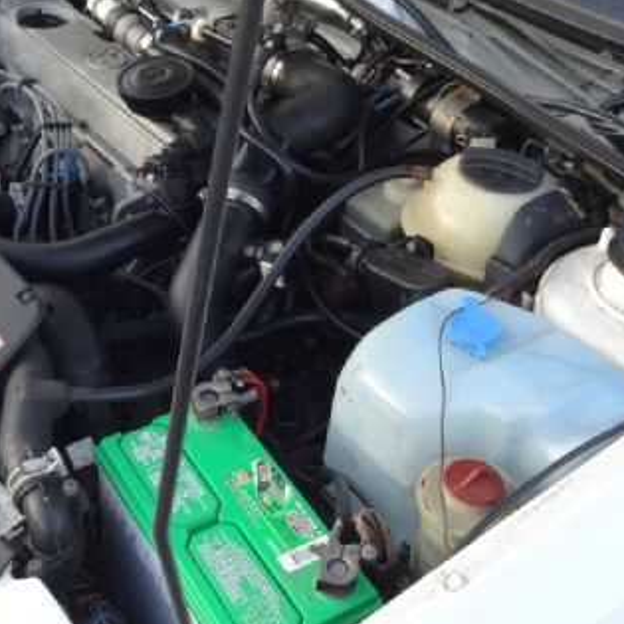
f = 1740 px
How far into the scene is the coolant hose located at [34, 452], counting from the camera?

approximately 1.461 metres

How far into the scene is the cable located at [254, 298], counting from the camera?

approximately 1.595 metres

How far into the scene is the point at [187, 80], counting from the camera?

approximately 1.809 metres

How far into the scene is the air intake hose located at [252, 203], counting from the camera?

approximately 1.701 metres

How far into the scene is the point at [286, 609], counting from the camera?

approximately 1.342 metres

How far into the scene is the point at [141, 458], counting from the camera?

approximately 1.455 metres

